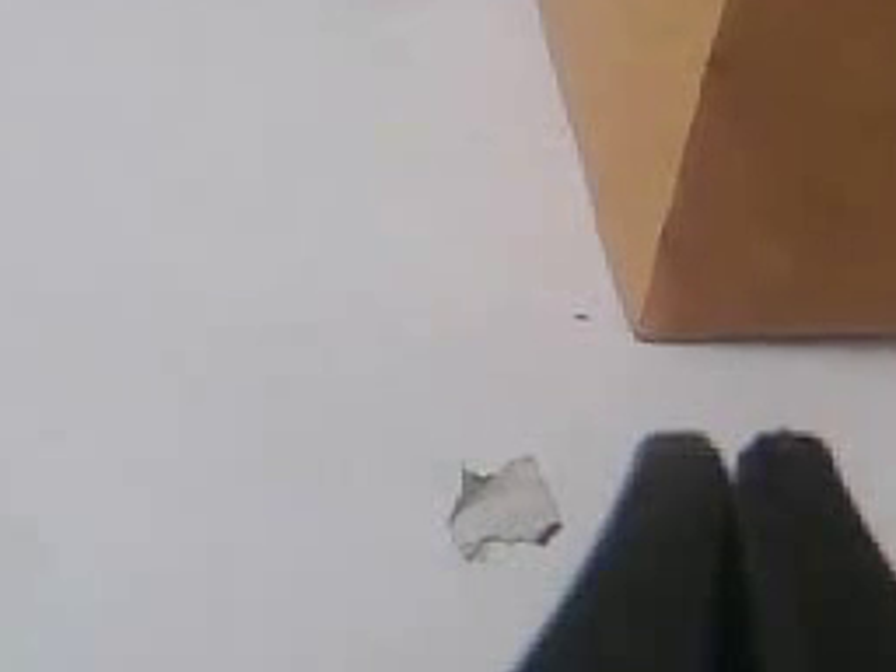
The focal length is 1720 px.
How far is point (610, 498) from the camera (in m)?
0.316
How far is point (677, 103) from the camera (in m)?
0.321
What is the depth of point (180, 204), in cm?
36.2
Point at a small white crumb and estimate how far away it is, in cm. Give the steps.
Position in the image: (505, 509)
Opposite edges: (450, 519), (552, 495)
Apparent size = √((552 − 450)² + (519 − 495)²) = 105 px
Real size ≈ 1.9 cm
Depth = focal length × real size ÷ apparent size = 1720 × 1.9 ÷ 105 = 31.1 cm
